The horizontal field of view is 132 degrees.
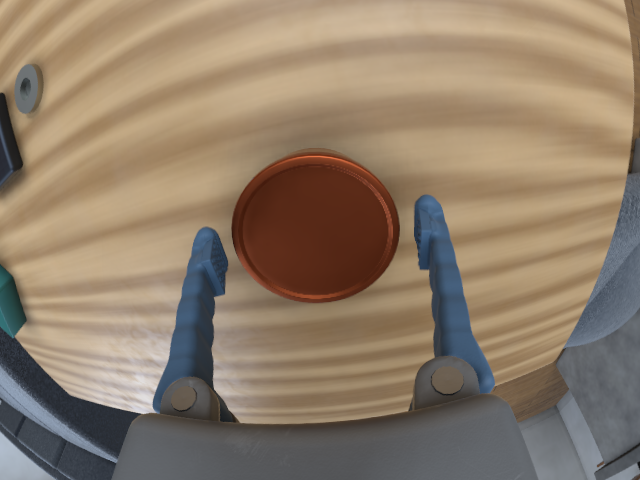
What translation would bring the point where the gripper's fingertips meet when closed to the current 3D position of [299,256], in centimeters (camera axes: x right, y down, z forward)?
(-1.1, 1.6, -0.1)

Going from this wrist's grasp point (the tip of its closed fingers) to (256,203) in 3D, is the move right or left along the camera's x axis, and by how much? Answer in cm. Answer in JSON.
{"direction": "left", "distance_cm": 3.4}

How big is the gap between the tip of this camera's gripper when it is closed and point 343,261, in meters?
0.026

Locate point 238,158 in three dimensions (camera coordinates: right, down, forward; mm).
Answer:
(-60, -60, 193)

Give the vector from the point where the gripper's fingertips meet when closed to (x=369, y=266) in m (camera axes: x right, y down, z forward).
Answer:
(0.035, 0.023, 0.003)

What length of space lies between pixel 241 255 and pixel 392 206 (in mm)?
98

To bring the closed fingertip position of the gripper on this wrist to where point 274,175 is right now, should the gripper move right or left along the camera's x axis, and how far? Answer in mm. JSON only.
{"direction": "left", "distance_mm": 22}

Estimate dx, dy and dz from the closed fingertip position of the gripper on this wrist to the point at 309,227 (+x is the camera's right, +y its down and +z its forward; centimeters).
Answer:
(-0.4, -0.2, -1.2)

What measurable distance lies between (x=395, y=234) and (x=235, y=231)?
0.098m

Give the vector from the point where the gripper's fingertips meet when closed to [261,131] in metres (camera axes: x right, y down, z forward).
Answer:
(-0.039, -0.071, 0.007)

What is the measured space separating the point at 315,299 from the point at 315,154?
10.0cm

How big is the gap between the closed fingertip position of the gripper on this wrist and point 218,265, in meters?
0.064

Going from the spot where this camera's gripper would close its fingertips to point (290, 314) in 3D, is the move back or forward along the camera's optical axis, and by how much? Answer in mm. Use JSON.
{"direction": "forward", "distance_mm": 95}

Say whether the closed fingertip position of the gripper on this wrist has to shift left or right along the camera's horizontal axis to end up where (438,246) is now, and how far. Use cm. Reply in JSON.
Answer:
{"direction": "right", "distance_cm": 5.8}

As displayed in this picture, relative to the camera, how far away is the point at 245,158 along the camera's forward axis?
193 millimetres

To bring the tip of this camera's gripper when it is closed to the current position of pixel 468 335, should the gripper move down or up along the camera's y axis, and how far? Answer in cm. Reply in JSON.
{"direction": "down", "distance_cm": 3.6}

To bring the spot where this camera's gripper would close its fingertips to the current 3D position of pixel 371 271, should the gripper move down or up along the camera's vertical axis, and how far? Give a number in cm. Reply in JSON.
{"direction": "down", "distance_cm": 2.6}

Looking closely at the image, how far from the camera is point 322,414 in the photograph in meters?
0.394

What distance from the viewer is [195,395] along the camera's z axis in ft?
0.223

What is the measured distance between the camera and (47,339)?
1.122 feet
